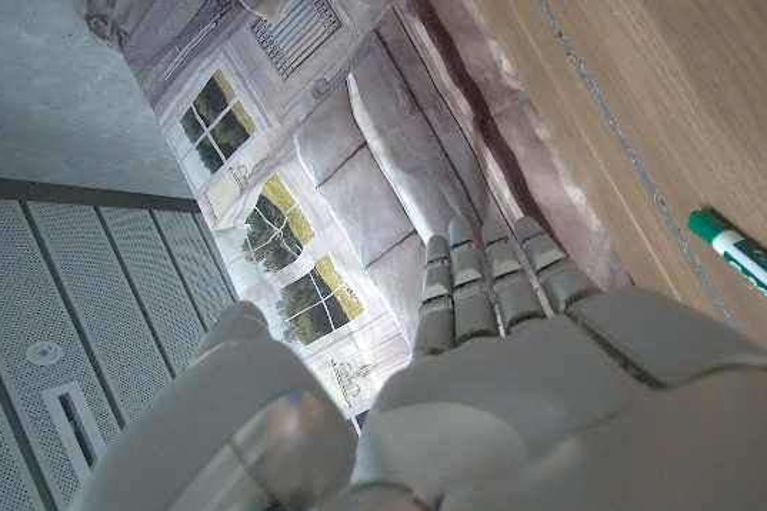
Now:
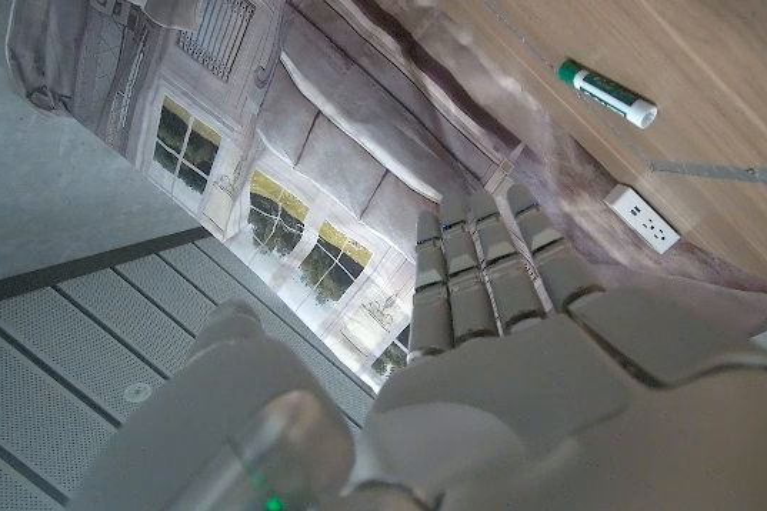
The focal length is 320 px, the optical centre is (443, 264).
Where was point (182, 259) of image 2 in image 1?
[174, 226]
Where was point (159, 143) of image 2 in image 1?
[192, 109]
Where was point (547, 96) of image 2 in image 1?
[621, 221]
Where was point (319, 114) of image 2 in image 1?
[364, 146]
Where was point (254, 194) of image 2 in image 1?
[264, 197]
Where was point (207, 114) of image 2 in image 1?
[252, 102]
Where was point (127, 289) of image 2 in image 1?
[99, 234]
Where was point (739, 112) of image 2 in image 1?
out of view
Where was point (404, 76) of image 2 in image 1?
[467, 144]
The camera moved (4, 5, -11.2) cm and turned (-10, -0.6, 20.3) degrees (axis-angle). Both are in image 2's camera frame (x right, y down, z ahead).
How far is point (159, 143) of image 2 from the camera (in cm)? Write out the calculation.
In image 1: (192, 109)
Lens distortion: small, but non-square pixels can throw off triangulation
Estimated depth: about 87.7 cm
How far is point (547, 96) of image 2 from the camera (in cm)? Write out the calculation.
In image 1: (621, 221)
Lens distortion: small, but non-square pixels can throw off triangulation
Estimated depth: about 55.1 cm
